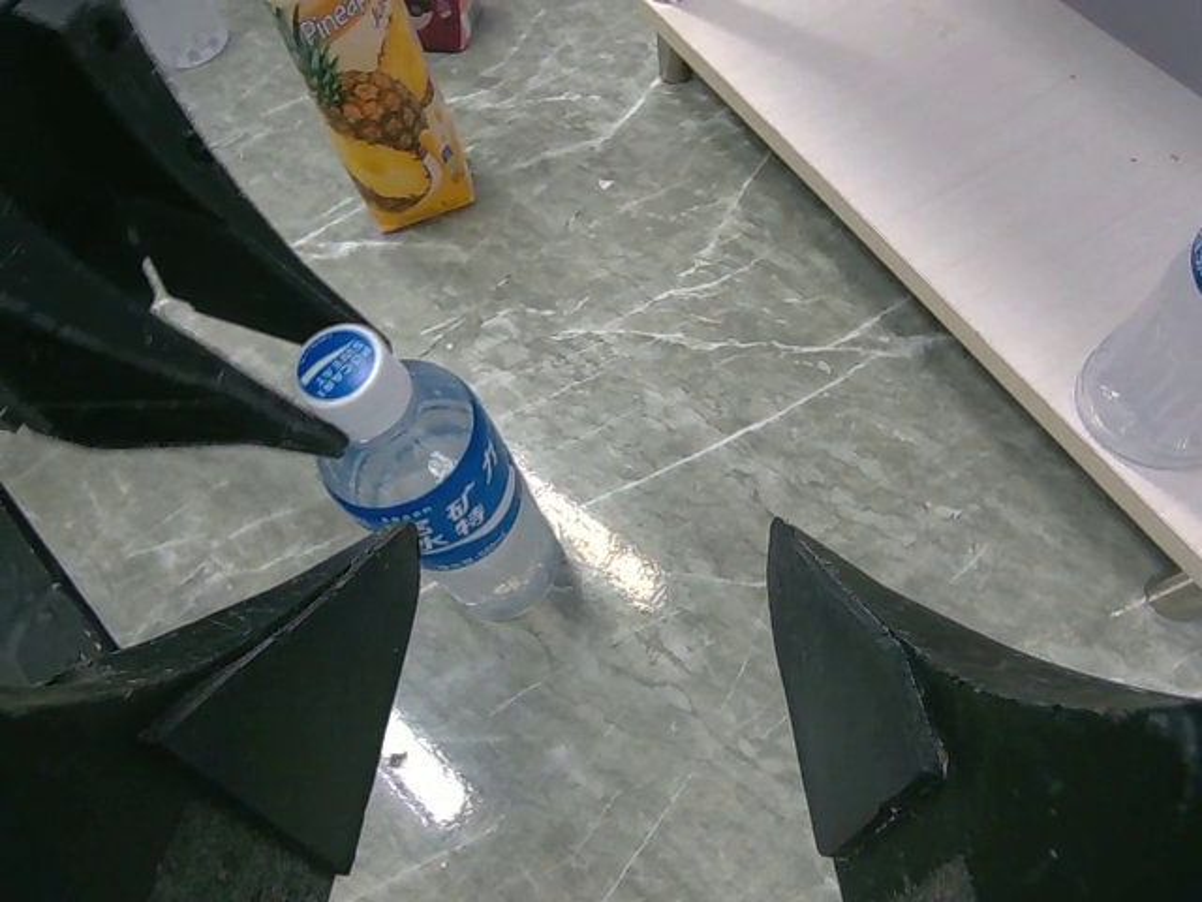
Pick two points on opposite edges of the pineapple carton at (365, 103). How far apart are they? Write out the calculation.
True span: about 6.7 cm
Endpoints: (325, 120), (431, 76)
Span in the image = sqrt((431 - 325)^2 + (120 - 76)^2) = 115 px
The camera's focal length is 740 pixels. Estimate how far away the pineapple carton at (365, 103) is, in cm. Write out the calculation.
Distance = focal length * true span / span in the image = 740 * 6.7 / 115 = 43.1 cm
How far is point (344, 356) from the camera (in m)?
0.22
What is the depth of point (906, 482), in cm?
39.8
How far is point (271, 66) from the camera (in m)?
0.61
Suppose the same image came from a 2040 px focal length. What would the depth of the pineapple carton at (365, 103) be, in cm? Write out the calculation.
Distance = focal length * true span / span in the image = 2040 * 6.7 / 115 = 118.9 cm
